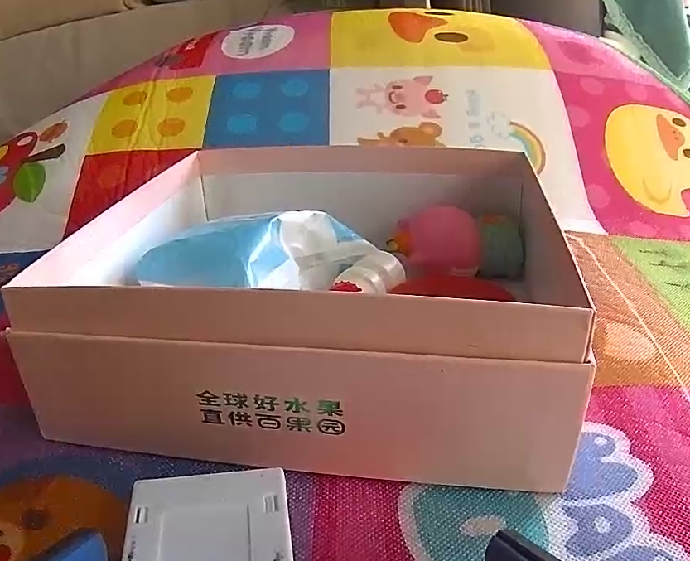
Q1. If you stretched a string from the point at (279, 89) straight to the point at (624, 14), how long would it be? I need it in m.
A1. 1.141

Q2. Please compute the straight-line distance between the point at (652, 448) and the point at (159, 261). I need it in m.
A2. 0.219

Q3. Find which of the point at (159, 261) and the point at (652, 448) lies farther from the camera.
A3. point at (159, 261)

Q4. What's the distance between the point at (605, 33) and the point at (341, 295)? I need it in m.
A4. 1.439

Q5. What's the range from the camera to the point at (341, 295)? I need it in m.
A5. 0.176

Q6. Is the distance from the camera to the point at (624, 14) smaller than the distance from the camera to the point at (629, 225)? Reply YES or NO.
A6. NO

